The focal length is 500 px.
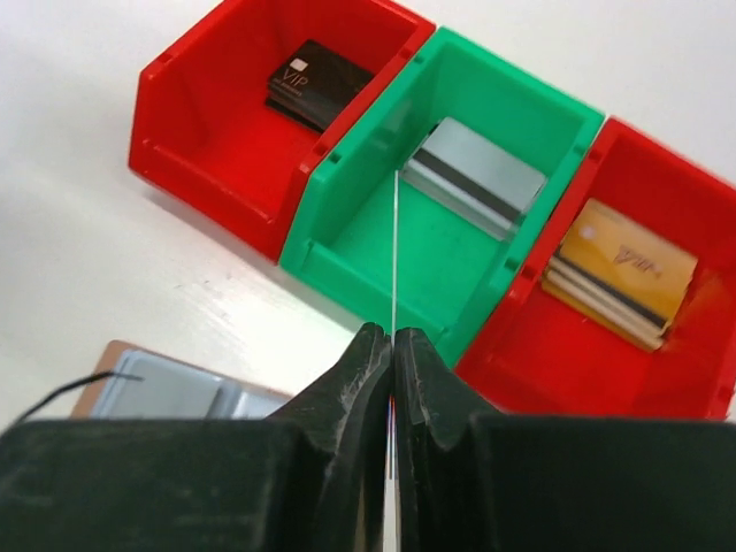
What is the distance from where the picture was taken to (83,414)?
29.6cm

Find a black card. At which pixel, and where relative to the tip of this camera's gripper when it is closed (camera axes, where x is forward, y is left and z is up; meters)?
[319, 84], offset (0.217, 0.043, 0.159)

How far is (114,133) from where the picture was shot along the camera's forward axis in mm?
366

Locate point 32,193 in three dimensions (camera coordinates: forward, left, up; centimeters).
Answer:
(34.7, 22.6, 5.6)

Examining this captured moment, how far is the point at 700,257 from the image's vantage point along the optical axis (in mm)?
312

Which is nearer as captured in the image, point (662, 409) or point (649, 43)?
point (662, 409)

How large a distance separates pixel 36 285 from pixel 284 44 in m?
0.23

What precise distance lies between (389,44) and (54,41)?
26.4 cm

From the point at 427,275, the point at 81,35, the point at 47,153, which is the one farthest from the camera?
the point at 81,35

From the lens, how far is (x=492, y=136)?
34.9cm

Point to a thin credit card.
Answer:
(393, 254)

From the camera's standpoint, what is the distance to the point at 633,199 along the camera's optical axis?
1.013ft

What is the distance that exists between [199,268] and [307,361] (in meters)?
0.10

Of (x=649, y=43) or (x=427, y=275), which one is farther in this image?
(x=649, y=43)

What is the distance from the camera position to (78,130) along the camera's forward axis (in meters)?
0.37

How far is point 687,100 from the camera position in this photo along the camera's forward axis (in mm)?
397

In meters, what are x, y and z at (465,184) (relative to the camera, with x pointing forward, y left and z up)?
(0.341, -0.068, 0.063)

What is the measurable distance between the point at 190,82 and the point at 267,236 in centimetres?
11.2

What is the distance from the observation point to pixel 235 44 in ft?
1.08

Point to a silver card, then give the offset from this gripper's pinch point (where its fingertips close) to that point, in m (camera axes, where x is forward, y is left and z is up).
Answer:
(475, 178), offset (0.193, -0.068, 0.086)
